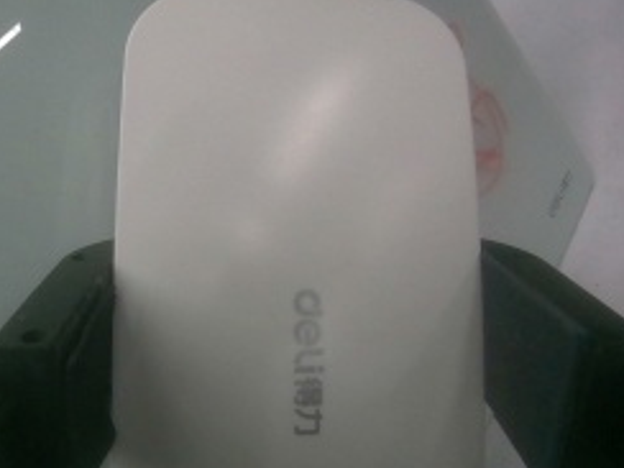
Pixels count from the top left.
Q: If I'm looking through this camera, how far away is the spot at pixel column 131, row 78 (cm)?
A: 9.0
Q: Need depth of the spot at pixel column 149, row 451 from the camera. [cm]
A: 7.8
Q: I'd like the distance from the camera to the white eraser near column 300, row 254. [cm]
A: 8.5
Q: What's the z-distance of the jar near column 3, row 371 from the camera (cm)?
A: jar not visible
